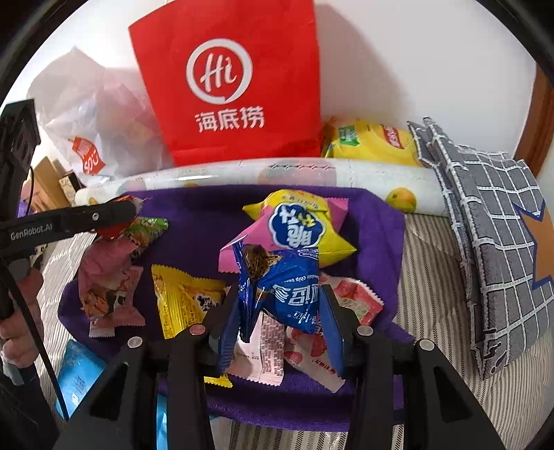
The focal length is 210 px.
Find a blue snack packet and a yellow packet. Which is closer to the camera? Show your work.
Blue snack packet: at (277, 281), depth ~ 10.9 cm
Yellow packet: at (185, 297), depth ~ 12.9 cm
Comparison: 10.9 < 12.9
Closer: blue snack packet
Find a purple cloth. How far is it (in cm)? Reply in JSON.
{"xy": [204, 217], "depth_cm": 23.7}
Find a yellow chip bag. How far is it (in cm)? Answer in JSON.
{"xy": [350, 139], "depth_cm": 25.0}
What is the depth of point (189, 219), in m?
0.240
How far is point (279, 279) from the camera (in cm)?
10.9
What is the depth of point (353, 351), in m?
0.070
